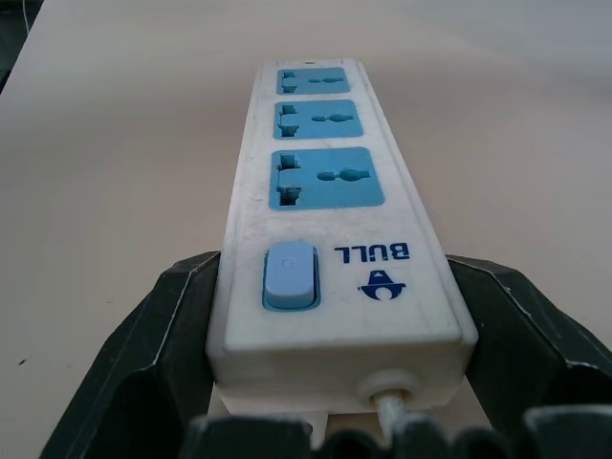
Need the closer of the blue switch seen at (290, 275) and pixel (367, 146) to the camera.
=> The blue switch seen at (290, 275), it seems.
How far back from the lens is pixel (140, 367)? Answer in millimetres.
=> Estimated at 57 mm.
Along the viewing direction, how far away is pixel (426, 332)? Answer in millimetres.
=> It's 71 mm away.
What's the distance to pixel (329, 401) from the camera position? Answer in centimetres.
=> 8.2 cm from the camera.
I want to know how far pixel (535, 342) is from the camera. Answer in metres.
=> Pixel (535, 342) sits about 0.061 m away.
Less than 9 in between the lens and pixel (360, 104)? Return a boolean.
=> True
